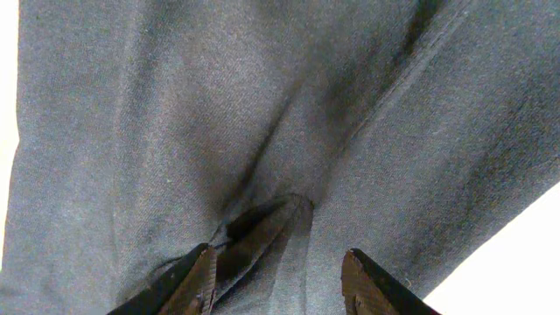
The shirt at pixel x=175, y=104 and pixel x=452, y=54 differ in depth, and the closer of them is pixel x=452, y=54.
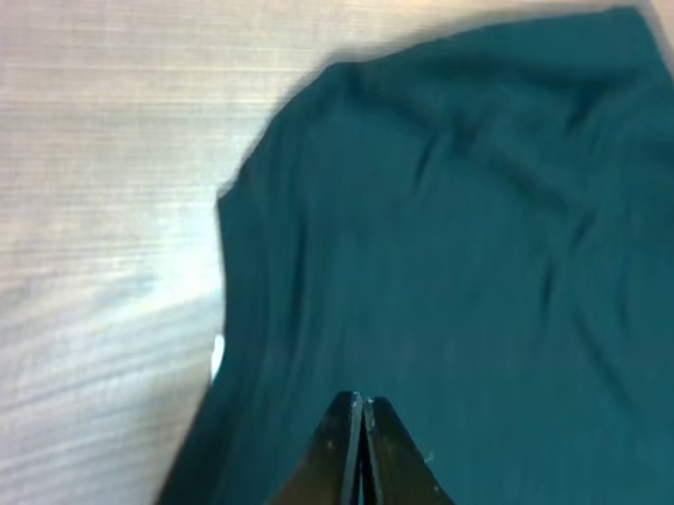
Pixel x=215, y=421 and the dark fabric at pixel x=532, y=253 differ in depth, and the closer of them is pixel x=215, y=421.
